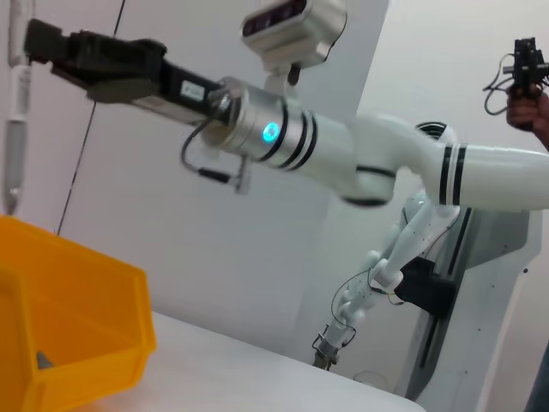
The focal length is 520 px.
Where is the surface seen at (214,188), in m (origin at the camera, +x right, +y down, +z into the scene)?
(-0.087, -0.032, 0.825)

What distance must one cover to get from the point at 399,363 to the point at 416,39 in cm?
143.8

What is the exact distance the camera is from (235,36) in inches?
31.96

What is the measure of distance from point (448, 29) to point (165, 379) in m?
2.262

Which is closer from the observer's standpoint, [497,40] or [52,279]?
[52,279]

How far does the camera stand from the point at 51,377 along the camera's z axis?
1.201 feet

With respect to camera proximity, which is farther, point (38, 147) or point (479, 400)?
point (479, 400)

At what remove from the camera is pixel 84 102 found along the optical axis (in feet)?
2.651

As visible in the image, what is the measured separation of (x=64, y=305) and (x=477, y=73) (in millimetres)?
2297

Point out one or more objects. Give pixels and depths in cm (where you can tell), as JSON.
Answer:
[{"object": "yellow trash can", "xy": [77, 326], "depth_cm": 49.9}, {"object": "pen", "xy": [12, 146]}]

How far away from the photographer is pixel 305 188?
81.3 cm

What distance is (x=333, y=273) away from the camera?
2403 millimetres

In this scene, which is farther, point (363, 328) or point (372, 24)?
point (363, 328)

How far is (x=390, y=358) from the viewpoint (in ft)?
7.336

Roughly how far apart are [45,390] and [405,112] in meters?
2.245

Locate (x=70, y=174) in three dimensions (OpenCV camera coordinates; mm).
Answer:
(-312, -53, 830)

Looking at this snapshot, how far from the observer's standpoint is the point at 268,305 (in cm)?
82.0

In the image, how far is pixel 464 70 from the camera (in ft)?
7.806
